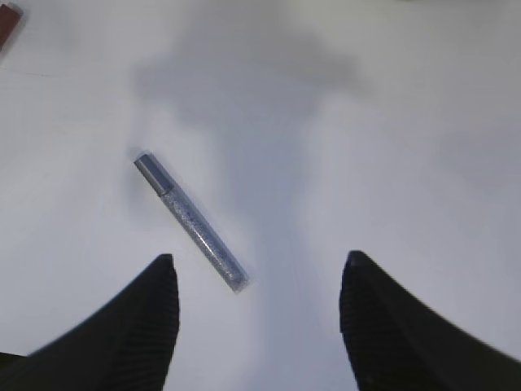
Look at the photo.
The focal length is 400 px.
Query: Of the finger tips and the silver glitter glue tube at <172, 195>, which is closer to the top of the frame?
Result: the silver glitter glue tube at <172, 195>
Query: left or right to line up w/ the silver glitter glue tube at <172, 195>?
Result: left
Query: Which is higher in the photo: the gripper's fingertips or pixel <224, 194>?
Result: pixel <224, 194>
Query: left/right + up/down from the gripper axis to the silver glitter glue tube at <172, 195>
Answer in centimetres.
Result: 6.1 to the left / 6.2 down
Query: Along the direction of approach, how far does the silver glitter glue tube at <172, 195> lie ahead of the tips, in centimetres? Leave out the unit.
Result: 17.1
